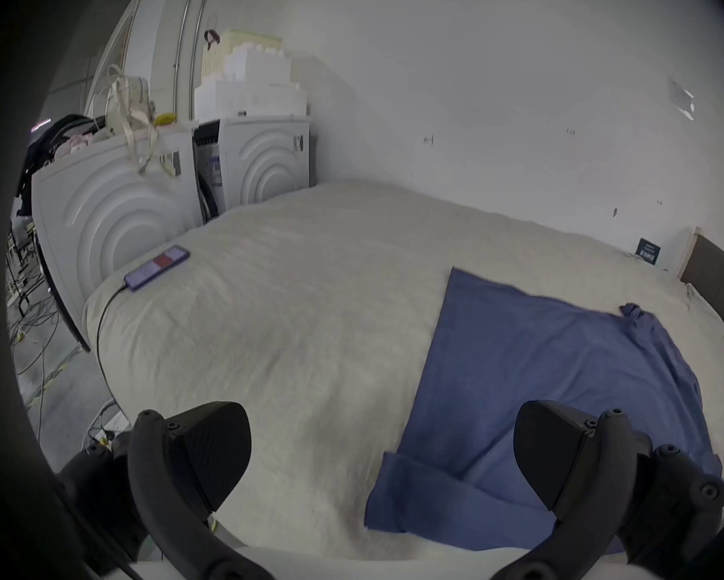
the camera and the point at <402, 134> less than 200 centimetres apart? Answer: yes
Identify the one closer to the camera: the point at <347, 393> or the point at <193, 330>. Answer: point at <347, 393>
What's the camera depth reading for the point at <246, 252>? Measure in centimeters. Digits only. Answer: 49.9
